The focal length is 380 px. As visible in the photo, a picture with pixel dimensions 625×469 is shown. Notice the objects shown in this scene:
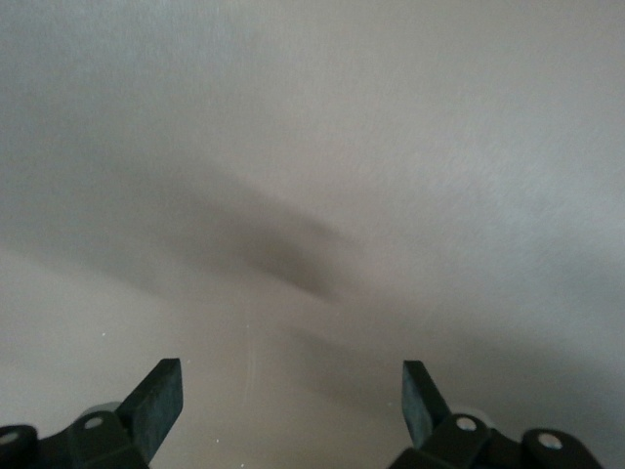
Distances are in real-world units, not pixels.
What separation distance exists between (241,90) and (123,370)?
0.18 meters

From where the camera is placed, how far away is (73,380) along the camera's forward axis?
238 millimetres

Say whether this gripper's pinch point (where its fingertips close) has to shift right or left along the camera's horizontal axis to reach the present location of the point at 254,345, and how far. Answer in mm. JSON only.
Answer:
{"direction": "left", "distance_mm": 26}

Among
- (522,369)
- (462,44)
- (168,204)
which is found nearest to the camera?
(462,44)

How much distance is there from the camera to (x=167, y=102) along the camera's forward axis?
0.613 feet

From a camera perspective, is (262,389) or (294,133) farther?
(262,389)

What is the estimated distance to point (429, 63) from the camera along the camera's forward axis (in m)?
0.18

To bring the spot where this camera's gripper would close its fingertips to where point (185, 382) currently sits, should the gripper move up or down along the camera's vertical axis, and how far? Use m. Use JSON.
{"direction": "down", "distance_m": 0.028}

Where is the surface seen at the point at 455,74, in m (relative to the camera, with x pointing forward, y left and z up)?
(0.180, -0.067, 0.078)

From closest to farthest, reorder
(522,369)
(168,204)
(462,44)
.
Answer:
(462,44), (168,204), (522,369)

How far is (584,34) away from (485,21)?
0.05 meters

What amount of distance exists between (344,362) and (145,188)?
0.495 feet

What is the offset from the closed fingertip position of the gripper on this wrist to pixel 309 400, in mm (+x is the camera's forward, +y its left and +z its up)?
(74, -6, -39)

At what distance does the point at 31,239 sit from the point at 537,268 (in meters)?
0.28

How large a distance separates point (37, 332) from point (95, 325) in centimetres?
3.7

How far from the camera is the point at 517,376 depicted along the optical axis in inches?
9.00

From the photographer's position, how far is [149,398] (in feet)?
0.40

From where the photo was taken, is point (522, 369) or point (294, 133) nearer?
point (294, 133)

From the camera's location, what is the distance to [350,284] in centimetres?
21.4

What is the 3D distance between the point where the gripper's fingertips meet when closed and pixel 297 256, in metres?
0.07

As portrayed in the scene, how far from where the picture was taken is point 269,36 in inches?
6.97

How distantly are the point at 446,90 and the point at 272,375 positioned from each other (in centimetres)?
18.7

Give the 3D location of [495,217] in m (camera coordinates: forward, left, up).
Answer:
(0.200, -0.096, 0.011)

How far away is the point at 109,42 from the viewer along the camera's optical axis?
17.9 cm

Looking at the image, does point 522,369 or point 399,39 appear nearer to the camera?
point 399,39

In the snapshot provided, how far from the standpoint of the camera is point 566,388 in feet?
0.76

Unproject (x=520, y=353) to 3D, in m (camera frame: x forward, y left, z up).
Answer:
(0.224, -0.122, -0.068)
